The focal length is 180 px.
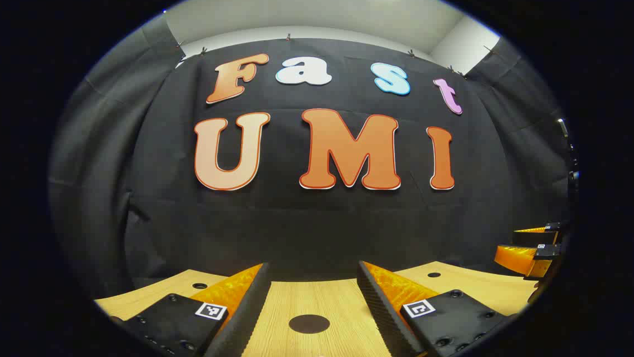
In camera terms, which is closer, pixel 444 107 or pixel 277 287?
pixel 277 287

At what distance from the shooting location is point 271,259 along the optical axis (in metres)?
0.51

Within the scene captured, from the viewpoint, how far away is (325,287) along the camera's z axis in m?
0.44

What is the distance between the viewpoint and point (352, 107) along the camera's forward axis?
1.877ft

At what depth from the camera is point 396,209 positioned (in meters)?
0.57

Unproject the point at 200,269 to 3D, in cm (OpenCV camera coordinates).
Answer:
(-44.3, 38.3, 48.0)

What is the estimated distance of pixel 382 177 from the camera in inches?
21.93

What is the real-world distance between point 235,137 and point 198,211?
314mm

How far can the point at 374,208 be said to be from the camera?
22.08 inches

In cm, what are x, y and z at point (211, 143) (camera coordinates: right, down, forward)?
(-35.7, -14.0, 52.1)

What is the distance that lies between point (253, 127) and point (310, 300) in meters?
0.61

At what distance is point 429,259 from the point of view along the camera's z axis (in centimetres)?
55.5

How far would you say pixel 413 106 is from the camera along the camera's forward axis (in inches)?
23.52

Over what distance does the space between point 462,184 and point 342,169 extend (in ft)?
1.74

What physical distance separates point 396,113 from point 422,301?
0.68 m

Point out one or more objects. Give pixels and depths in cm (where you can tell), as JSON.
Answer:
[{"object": "dark round coaster", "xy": [309, 323], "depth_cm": 24.4}, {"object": "wooden desk", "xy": [340, 340]}]
